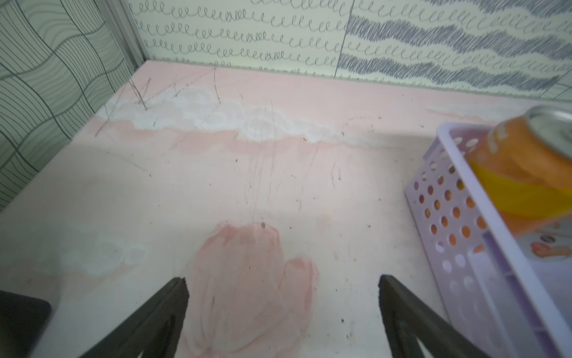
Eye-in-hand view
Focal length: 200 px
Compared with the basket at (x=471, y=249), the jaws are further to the left in the image.
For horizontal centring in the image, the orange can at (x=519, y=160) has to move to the left.
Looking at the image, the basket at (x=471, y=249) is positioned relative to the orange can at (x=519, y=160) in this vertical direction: down.
